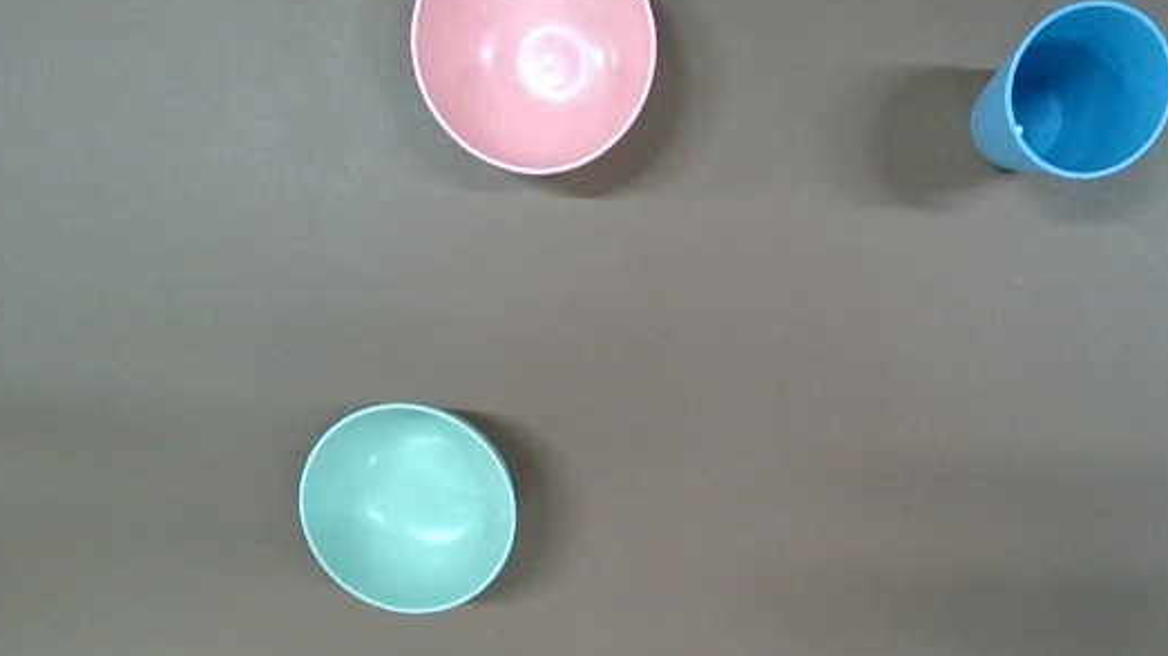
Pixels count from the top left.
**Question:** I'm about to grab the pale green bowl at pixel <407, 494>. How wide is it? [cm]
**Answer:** Around 13.3 cm, I'd say.

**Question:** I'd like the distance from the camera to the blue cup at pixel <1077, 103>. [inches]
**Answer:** Maybe 19.8 in.

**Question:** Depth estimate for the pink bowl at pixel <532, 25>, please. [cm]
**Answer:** Estimated at 50.7 cm.

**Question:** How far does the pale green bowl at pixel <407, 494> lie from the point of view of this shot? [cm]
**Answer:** The camera is 57.8 cm from the pale green bowl at pixel <407, 494>.

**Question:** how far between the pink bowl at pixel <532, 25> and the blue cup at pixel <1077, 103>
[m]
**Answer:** Somewhere around 0.324 m.

